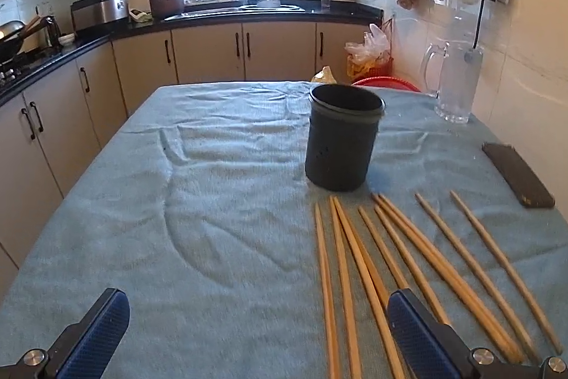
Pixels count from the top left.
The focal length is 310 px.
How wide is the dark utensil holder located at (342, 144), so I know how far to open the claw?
7.1 cm
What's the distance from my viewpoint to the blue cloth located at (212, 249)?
Maybe 27.5 cm.
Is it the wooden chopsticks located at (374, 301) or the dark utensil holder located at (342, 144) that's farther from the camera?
The dark utensil holder, it's more distant.
